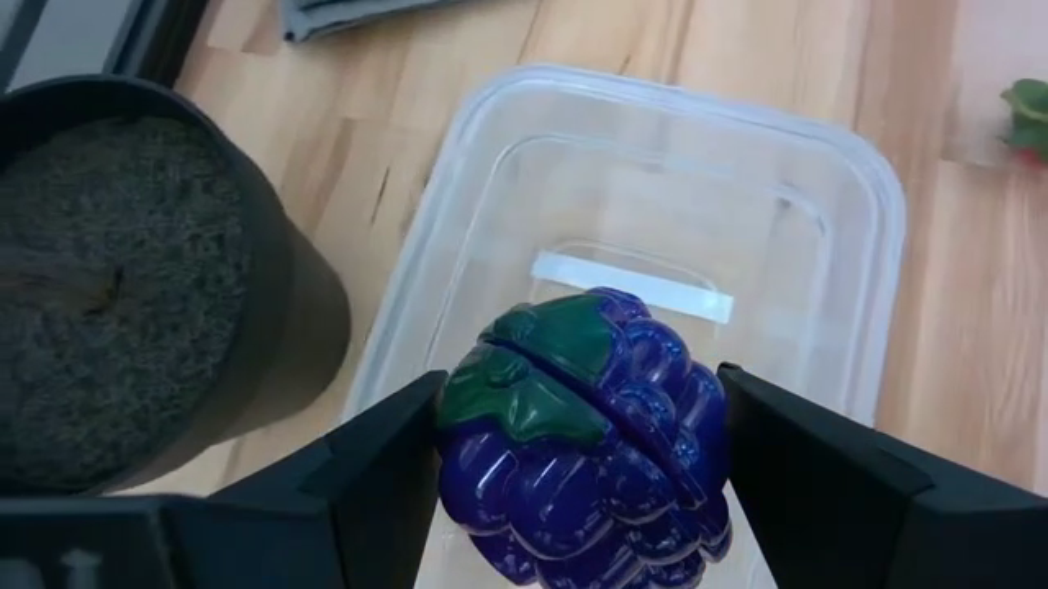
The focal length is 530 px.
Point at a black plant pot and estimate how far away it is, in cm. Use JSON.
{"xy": [131, 278], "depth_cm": 15.5}
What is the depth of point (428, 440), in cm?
8.9
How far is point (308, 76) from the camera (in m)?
0.261
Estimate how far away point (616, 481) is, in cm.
7.2
